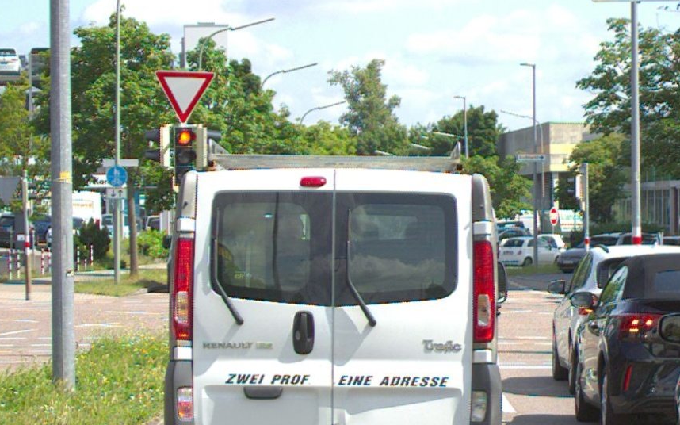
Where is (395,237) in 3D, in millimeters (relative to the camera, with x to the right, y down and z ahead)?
(305, 135, 14760)

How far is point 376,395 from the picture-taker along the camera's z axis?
14.7 m

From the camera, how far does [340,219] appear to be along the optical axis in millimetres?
14830

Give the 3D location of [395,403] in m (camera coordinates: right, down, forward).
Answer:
(0.30, 1.03, 14.70)

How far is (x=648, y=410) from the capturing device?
20.9 metres

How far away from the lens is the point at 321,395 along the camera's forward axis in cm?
1473

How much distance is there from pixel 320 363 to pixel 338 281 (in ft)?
1.47

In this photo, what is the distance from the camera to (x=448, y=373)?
580 inches

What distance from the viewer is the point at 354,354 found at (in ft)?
48.3

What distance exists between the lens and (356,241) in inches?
584

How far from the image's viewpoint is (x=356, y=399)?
14.7 meters

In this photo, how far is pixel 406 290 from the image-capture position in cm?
1702

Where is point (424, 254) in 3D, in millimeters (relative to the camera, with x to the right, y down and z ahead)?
(527, 260, 16891)
